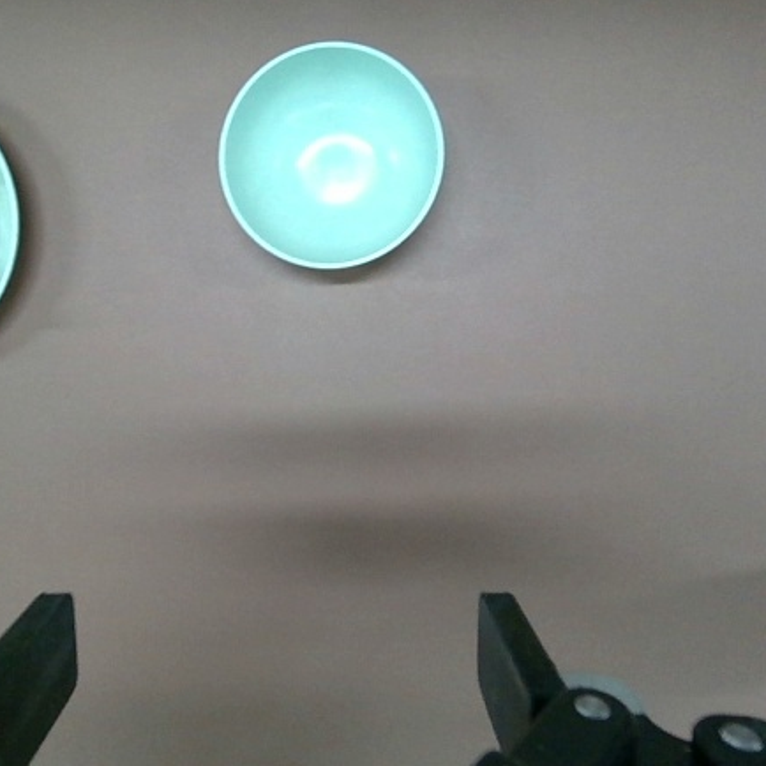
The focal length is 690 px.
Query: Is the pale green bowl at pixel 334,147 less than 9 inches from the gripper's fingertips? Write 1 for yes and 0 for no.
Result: 0
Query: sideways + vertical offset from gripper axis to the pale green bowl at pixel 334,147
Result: right: 0.7 inches and up: 6.7 inches
